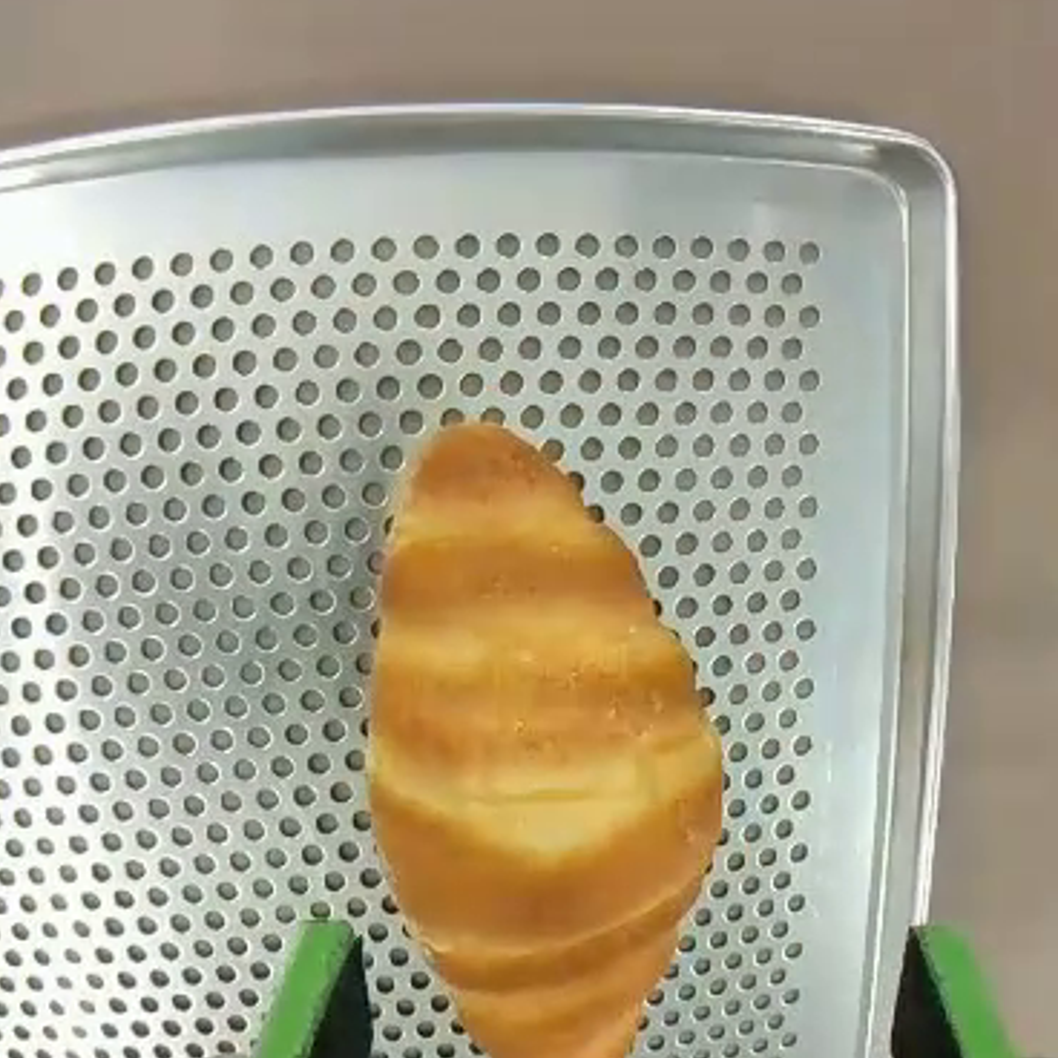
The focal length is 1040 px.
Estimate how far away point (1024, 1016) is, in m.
0.284
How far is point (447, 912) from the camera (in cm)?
18.4
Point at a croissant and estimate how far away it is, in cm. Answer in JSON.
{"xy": [547, 748], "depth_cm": 17.6}
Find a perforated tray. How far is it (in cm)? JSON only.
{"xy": [58, 386], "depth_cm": 18.3}
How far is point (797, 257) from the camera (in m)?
0.210
